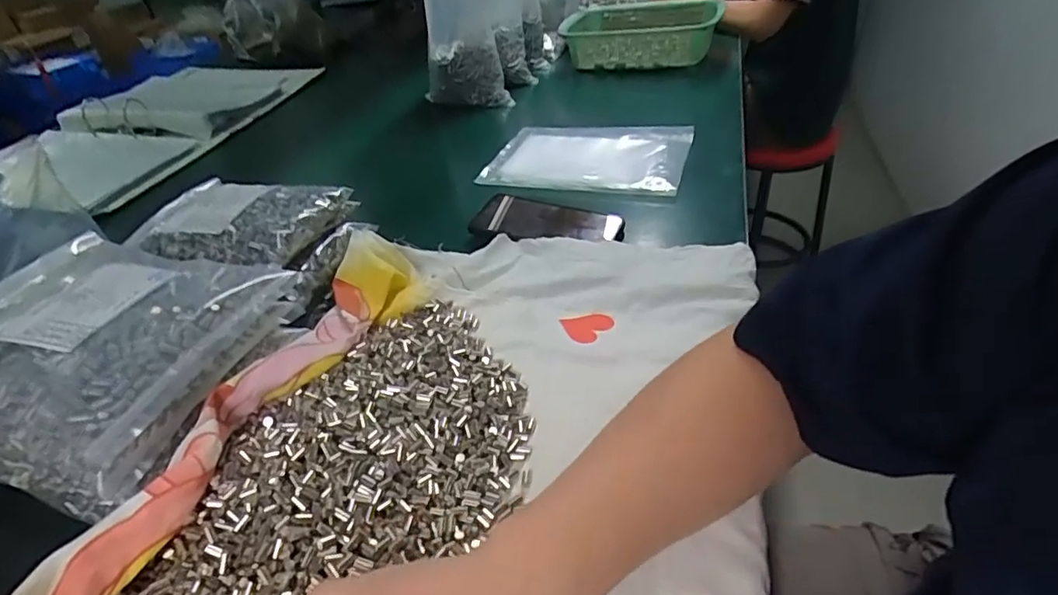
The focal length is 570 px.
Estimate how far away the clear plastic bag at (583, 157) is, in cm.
76.7
